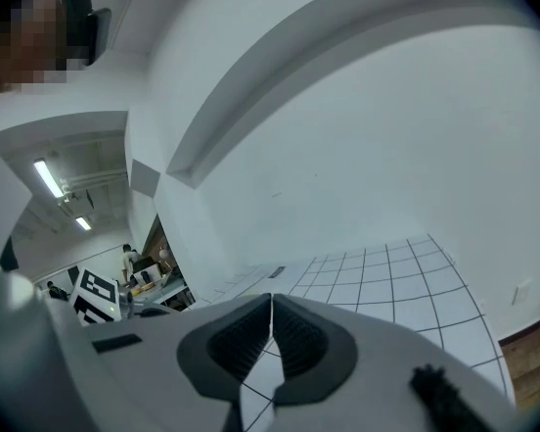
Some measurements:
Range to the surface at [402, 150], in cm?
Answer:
30.7 cm
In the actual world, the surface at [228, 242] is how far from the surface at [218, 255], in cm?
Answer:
14.3 cm
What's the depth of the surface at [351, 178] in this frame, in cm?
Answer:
41.3 cm
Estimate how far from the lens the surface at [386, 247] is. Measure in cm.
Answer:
37.1 cm
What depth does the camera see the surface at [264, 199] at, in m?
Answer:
0.622 m
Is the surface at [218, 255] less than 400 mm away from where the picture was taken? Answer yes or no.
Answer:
no
